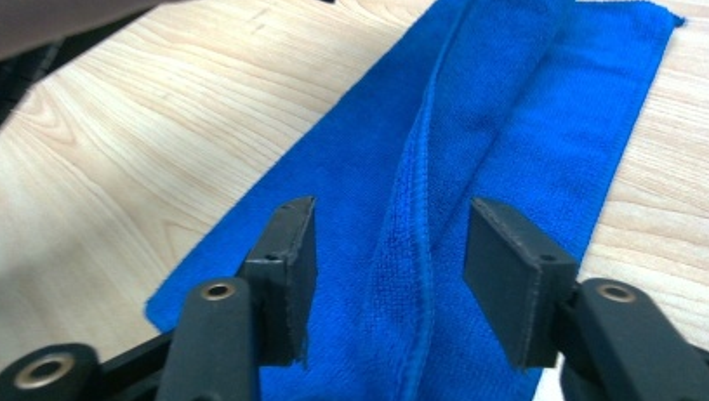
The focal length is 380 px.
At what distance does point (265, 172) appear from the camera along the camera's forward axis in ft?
0.72

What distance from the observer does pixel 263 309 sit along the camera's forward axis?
72 mm

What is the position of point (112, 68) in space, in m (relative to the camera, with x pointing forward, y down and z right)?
(0.350, -0.123, -0.225)

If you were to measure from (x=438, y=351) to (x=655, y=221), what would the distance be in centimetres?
10.8

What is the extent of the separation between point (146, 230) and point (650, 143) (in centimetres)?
26.5

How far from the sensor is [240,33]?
0.33 meters

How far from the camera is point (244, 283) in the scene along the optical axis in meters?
0.07

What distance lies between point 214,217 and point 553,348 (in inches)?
7.11

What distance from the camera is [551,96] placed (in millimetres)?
202

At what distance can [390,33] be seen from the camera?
28.0 centimetres

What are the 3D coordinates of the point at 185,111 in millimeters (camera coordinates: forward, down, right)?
(278, -65, -124)

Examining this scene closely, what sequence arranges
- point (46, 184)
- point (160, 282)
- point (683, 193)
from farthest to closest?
point (46, 184)
point (160, 282)
point (683, 193)

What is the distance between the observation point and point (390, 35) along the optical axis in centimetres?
27.8

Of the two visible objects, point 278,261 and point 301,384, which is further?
point 301,384

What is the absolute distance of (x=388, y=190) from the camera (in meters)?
0.19

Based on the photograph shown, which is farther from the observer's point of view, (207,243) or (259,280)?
(207,243)

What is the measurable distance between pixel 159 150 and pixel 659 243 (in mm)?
282

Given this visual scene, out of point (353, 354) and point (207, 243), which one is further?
point (207, 243)

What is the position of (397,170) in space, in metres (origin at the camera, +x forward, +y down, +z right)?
(0.194, -0.015, 0.022)

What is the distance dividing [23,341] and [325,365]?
16.3 cm

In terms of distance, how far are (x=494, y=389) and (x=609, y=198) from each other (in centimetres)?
10.2

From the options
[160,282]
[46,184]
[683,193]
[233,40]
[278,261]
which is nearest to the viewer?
[278,261]

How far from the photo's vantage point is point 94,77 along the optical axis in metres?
0.35
